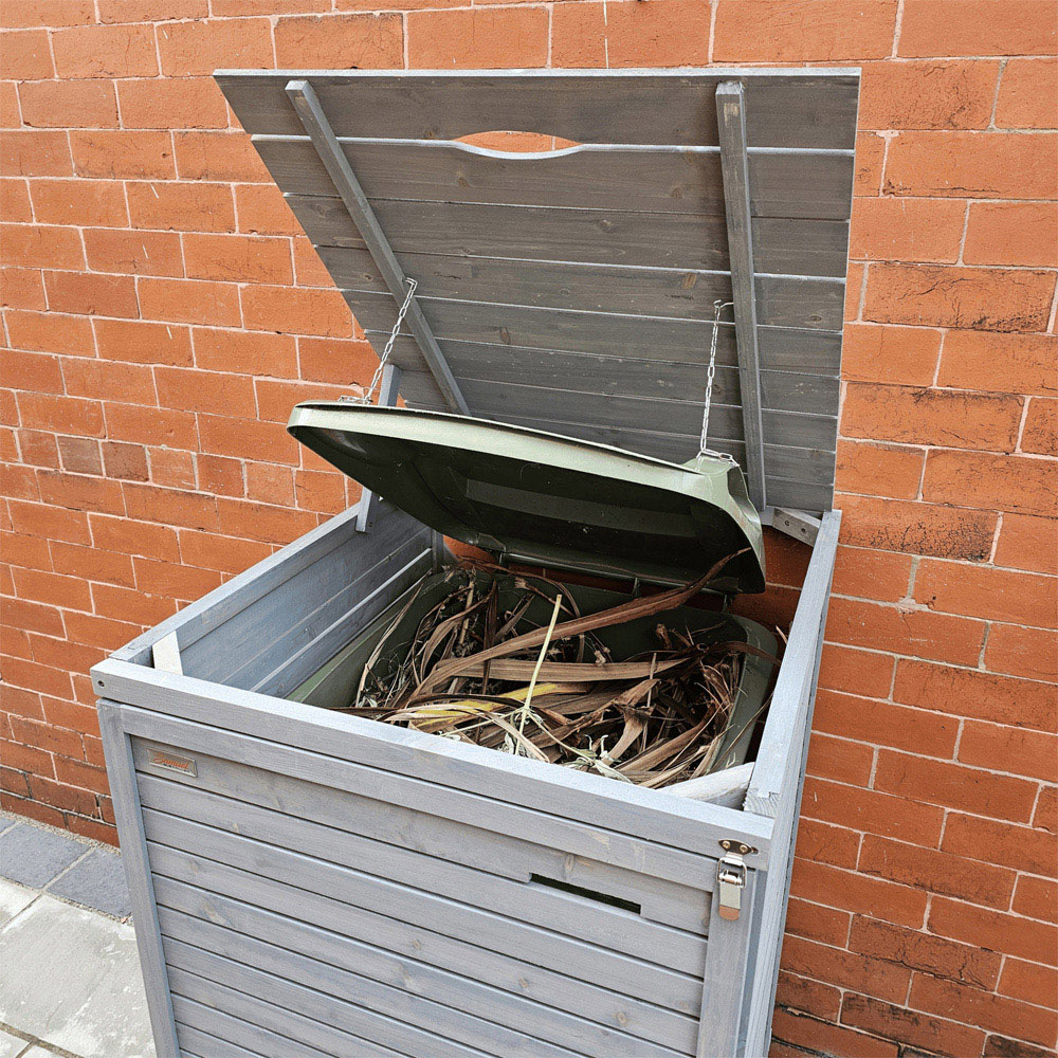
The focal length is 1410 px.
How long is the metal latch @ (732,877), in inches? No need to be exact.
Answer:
approx. 3 inches
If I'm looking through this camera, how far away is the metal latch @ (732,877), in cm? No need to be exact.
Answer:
approx. 130 centimeters
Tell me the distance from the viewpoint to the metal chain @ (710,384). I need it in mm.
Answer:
approx. 1601 millimeters
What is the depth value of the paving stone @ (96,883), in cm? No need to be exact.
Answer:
approx. 256 centimeters
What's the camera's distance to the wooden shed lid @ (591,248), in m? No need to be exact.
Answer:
approx. 1.55 meters
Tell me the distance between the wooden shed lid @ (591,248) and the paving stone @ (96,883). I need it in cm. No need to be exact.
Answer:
approx. 163 centimeters
